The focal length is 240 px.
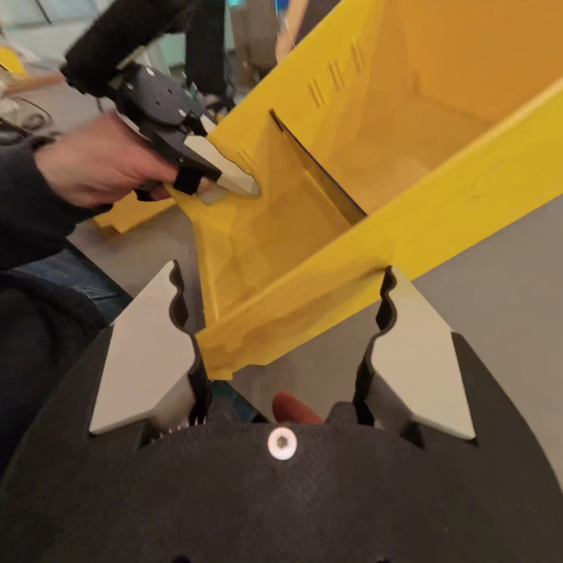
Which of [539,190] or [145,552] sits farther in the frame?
[539,190]

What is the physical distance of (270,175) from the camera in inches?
10.90

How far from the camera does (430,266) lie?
0.158 metres

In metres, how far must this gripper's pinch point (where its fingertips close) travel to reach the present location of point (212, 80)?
1.432

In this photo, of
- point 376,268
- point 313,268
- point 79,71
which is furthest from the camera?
point 79,71

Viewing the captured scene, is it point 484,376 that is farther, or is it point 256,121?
point 256,121

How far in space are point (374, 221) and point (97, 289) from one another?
0.417m

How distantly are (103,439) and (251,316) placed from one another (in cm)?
8.2

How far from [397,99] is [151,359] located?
326mm

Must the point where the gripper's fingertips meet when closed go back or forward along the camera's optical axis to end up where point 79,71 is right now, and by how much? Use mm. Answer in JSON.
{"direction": "forward", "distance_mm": 32}

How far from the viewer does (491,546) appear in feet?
0.124

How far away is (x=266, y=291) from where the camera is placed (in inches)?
4.68

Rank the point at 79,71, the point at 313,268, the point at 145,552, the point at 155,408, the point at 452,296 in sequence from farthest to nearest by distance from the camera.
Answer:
1. the point at 452,296
2. the point at 79,71
3. the point at 313,268
4. the point at 155,408
5. the point at 145,552

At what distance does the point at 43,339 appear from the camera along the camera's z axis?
211 millimetres

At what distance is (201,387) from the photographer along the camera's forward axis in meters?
0.074

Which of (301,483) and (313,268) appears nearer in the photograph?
(301,483)

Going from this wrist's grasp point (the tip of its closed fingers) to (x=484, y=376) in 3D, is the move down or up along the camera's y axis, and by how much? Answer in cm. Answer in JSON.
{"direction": "down", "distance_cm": 4.2}

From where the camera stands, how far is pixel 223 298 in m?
0.223

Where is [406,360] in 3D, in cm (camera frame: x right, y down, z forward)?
(3.8, 2.4, 7.2)

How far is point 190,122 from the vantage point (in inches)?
9.51

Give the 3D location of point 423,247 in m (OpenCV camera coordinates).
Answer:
(0.081, -0.020, 0.134)

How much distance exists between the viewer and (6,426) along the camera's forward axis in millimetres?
153

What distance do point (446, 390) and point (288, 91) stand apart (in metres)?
0.271

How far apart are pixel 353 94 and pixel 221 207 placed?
18.2cm

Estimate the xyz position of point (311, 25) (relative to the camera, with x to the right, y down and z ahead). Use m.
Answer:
(0.050, -0.432, 0.399)

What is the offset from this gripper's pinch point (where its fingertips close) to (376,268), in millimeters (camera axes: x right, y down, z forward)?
(54, 8, -17)

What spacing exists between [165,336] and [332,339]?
216 millimetres
